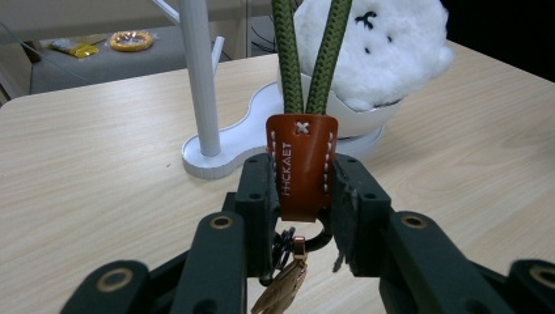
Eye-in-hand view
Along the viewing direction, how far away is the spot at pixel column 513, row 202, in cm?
28.3 cm
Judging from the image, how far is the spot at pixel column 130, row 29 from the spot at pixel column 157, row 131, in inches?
51.9 in
